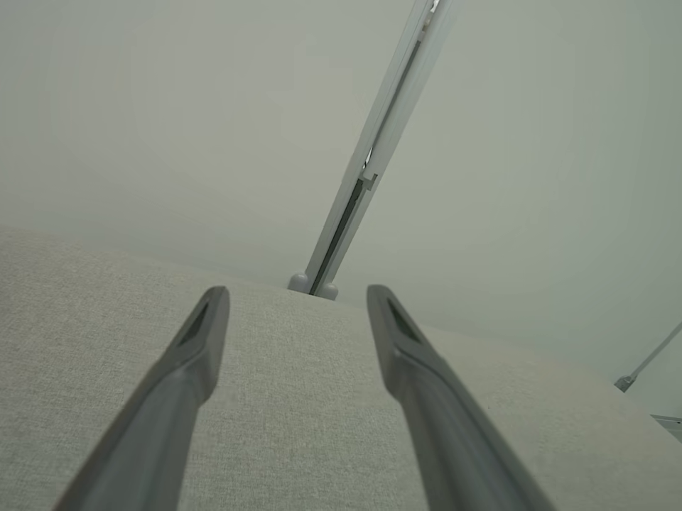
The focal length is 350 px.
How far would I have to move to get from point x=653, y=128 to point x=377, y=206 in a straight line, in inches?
Going straight from point x=653, y=128 to point x=377, y=206 covers 23.6 in.
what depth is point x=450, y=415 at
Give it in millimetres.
The camera is separated from point x=450, y=415 by 65 mm.
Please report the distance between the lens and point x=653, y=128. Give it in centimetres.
The camera sees point x=653, y=128 at a depth of 76.8 cm.
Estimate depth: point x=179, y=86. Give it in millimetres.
The range from the camera to point x=179, y=86 is 587 mm.
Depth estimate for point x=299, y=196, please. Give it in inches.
From the viewpoint of this photo, point x=299, y=196 is 28.3 in away.
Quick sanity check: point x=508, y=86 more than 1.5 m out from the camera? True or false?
false
